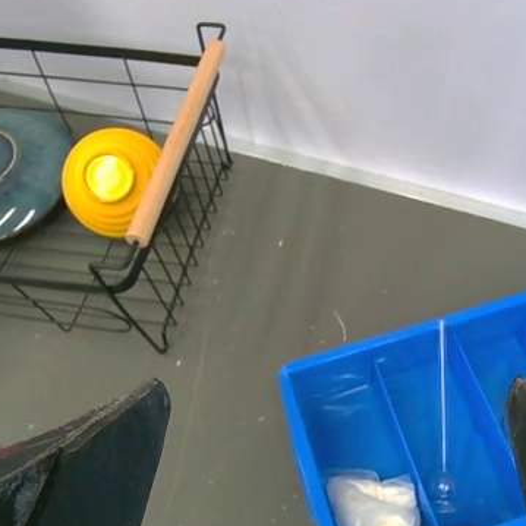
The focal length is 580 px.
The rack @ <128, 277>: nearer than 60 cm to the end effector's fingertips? yes
